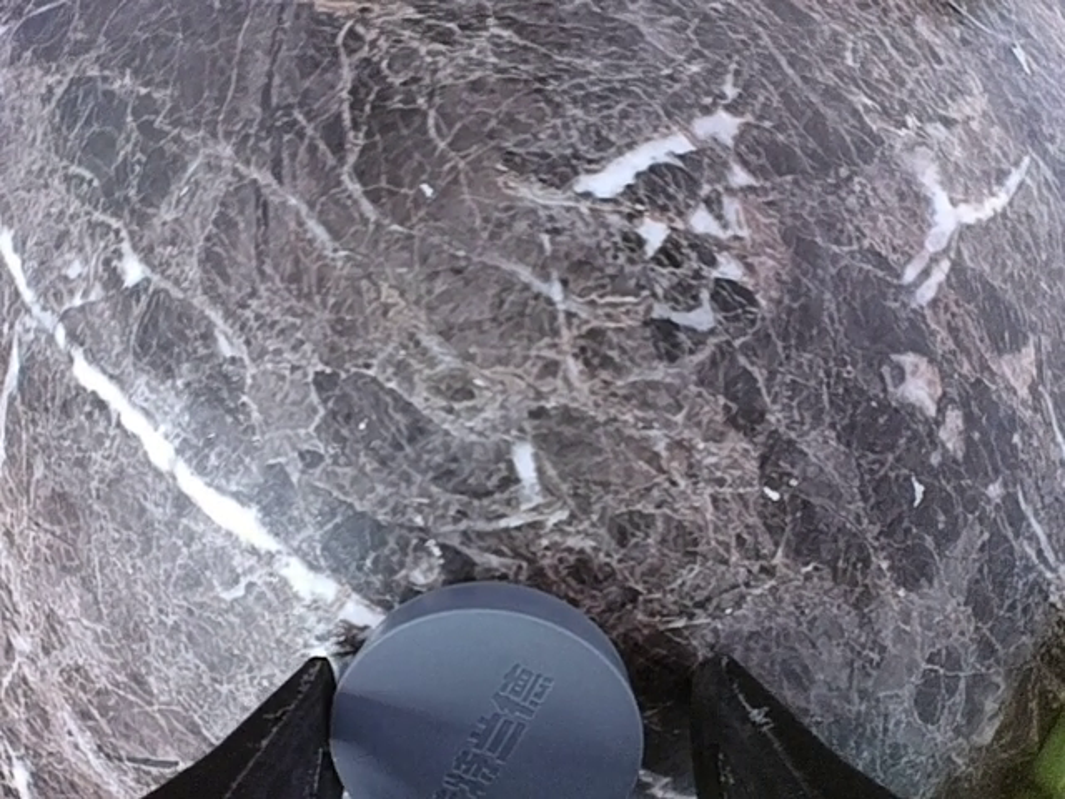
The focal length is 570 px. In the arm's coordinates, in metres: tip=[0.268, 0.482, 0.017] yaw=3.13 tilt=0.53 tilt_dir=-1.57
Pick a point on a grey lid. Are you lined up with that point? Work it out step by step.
Grey lid: pixel (486, 691)
Going straight down, the gripper lands at: (519, 690)
Offset right in the image ≈ -0.004 m
Offset up in the image ≈ 0.007 m
Image right, in the arm's axes = (cos(yaw), sin(yaw)) = (cos(3.13), sin(3.13)) = (-1.000, 0.012)
Image up, in the arm's axes = (-sin(yaw), cos(yaw)) = (-0.012, -1.000)
Move = offset right * image right + offset up * image up = -0.004 * (-1.000, 0.012) + 0.007 * (-0.012, -1.000) = (0.004, -0.007) m
Goal = tip + move = (0.268, 0.482) + (0.004, -0.007) = (0.272, 0.475) m
Distance to move = sqrt(0.004^2 + (-0.007)^2) = 0.008 m
Lined up (within 0.02 m)? 0.008 < 0.02, so yes
